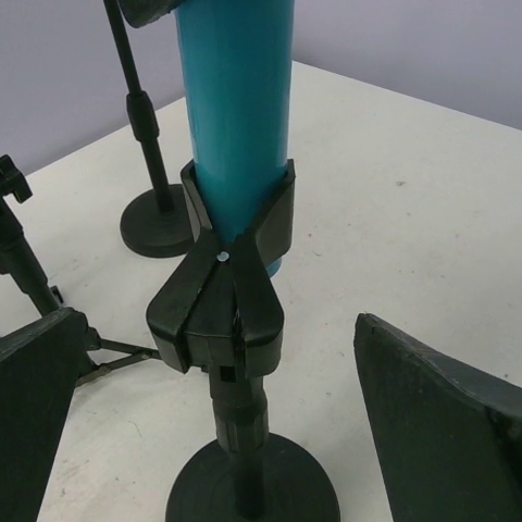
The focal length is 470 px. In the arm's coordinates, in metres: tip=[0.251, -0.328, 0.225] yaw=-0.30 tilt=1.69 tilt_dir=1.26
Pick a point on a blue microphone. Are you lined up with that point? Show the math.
Blue microphone: at (234, 32)
Going straight down, the gripper lands at: (217, 320)
Gap right in the image ≈ 0.011 m
Gap up in the image ≈ 0.031 m
Image right, in the arm's axes = (cos(yaw), sin(yaw)) = (cos(-0.30), sin(-0.30)) = (0.955, -0.296)
Image up, in the arm's axes = (-sin(yaw), cos(yaw)) = (0.296, 0.955)
Move = gap right · image right + gap up · image up = 0.011 · (0.955, -0.296) + 0.031 · (0.296, 0.955) = (0.020, 0.026) m
Goal = tip + move = (0.251, -0.328) + (0.020, 0.026) = (0.271, -0.302) m
Length of the move = √(0.020² + 0.026²) = 0.033 m
Lined up (within 0.02 m)? 0.033 ≥ 0.02, so no
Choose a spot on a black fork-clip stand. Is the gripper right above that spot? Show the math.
Black fork-clip stand: at (253, 479)
Going straight down, the gripper lands at: (217, 320)
Gap right in the image ≈ 0.002 m
Gap up in the image ≈ 0.009 m (measured in the arm's xy plane; from this camera angle, the point appears below the landing spot)
Image right, in the arm's axes = (cos(yaw), sin(yaw)) = (cos(-0.30), sin(-0.30)) = (0.955, -0.296)
Image up, in the arm's axes = (-sin(yaw), cos(yaw)) = (0.296, 0.955)
Move = gap right · image right + gap up · image up = 0.002 · (0.955, -0.296) + 0.009 · (0.296, 0.955) = (0.005, 0.008) m
Goal = tip + move = (0.251, -0.328) + (0.005, 0.008) = (0.256, -0.320) m
Length of the move = √(0.005² + 0.008²) = 0.009 m
Lined up (within 0.02 m)? 0.009 < 0.02, so yes
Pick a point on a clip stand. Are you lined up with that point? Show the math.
Clip stand: at (153, 218)
Going straight down, the gripper lands at: (217, 320)
Gap right in the image ≈ -0.104 m
Gap up in the image ≈ 0.305 m
Image right, in the arm's axes = (cos(yaw), sin(yaw)) = (cos(-0.30), sin(-0.30)) = (0.955, -0.296)
Image up, in the arm's axes = (-sin(yaw), cos(yaw)) = (0.296, 0.955)
Move = gap right · image right + gap up · image up = -0.104 · (0.955, -0.296) + 0.305 · (0.296, 0.955) = (-0.009, 0.322) m
Goal = tip + move = (0.251, -0.328) + (-0.009, 0.322) = (0.242, -0.006) m
Length of the move = √((-0.009)² + 0.322²) = 0.322 m
Lined up (within 0.02 m)? 0.322 ≥ 0.02, so no
